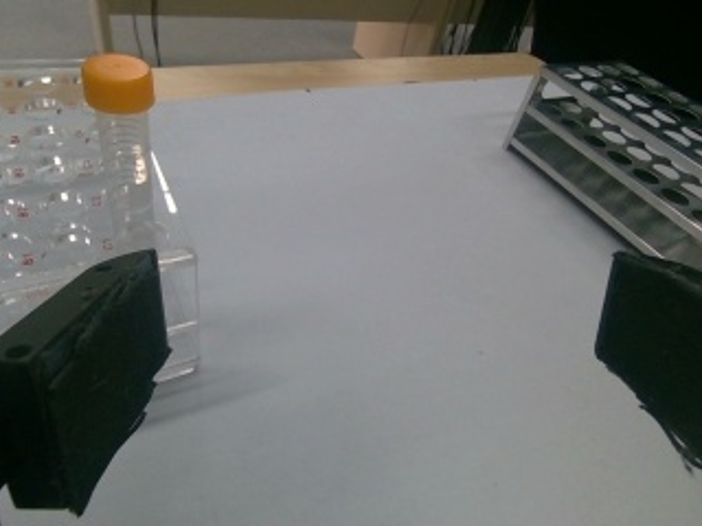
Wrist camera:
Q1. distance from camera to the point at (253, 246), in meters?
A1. About 0.271 meters.

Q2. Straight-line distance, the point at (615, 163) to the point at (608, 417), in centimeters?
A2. Around 18.6 centimeters.

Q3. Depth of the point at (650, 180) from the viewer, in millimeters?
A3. I'd estimate 334 millimeters.

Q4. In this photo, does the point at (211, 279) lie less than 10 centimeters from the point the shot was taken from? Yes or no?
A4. No.

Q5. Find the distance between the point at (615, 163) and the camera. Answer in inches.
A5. 13.3 inches, roughly.

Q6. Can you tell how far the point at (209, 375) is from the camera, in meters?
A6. About 0.209 meters.

